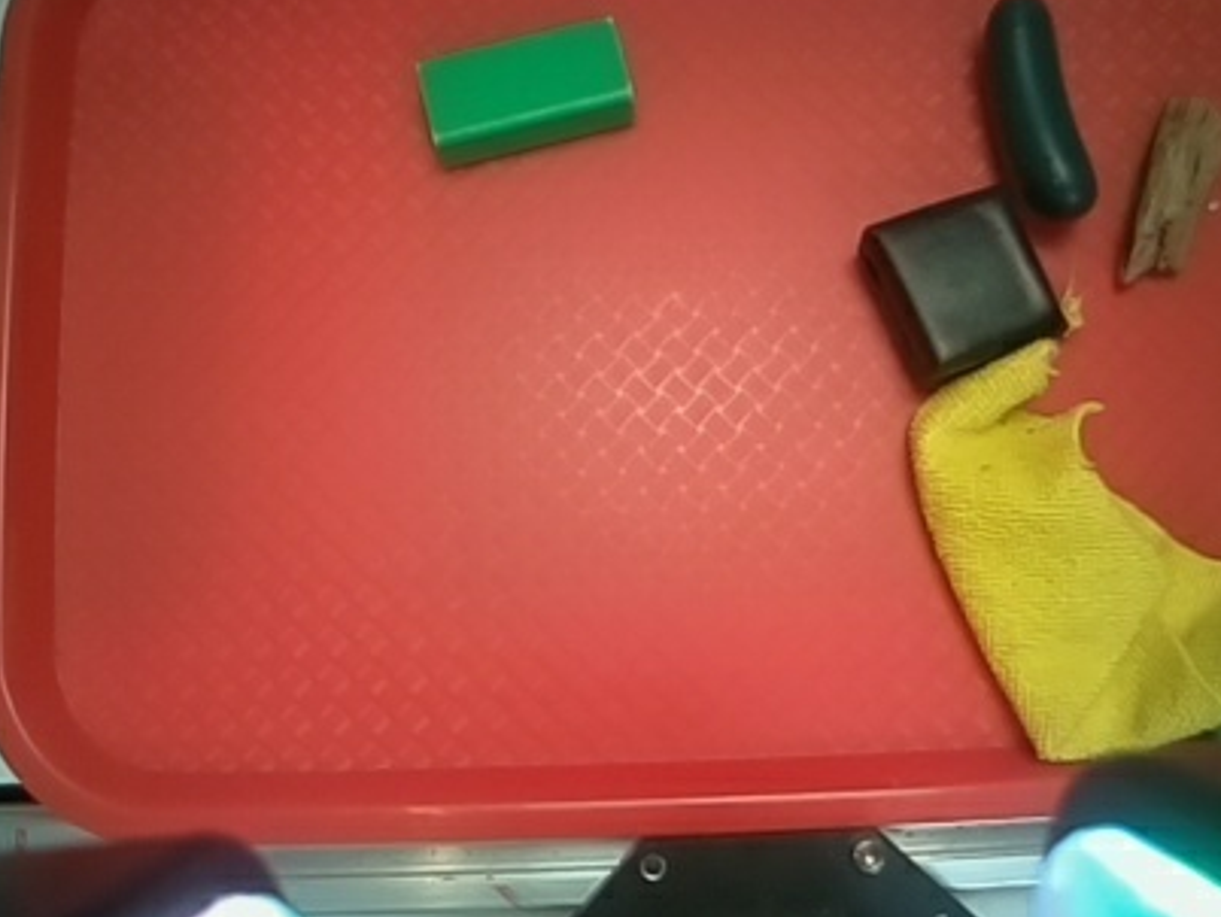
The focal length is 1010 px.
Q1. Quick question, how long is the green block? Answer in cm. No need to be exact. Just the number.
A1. 6

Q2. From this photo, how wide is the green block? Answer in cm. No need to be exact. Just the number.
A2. 4

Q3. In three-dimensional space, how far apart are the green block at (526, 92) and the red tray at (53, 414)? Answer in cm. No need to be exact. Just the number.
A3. 17

